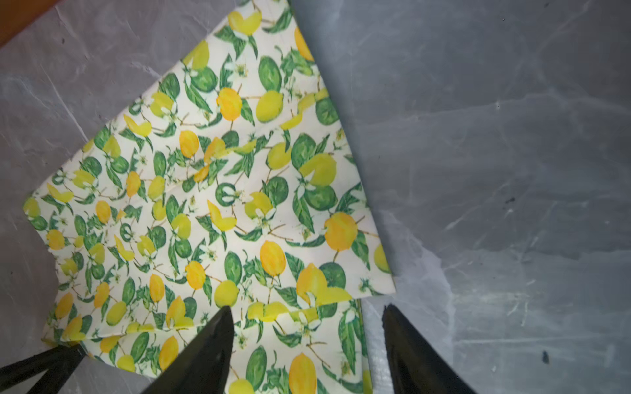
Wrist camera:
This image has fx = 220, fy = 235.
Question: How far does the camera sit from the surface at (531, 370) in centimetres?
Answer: 11.8 cm.

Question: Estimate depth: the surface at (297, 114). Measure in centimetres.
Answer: 15.9 cm.

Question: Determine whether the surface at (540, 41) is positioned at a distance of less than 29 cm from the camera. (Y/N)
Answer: Y.

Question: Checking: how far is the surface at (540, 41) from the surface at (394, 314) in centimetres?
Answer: 15.7 cm.

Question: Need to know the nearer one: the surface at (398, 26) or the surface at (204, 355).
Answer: The surface at (204, 355).

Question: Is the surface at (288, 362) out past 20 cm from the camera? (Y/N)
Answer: N.

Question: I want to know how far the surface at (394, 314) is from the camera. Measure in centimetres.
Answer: 8.6 cm.

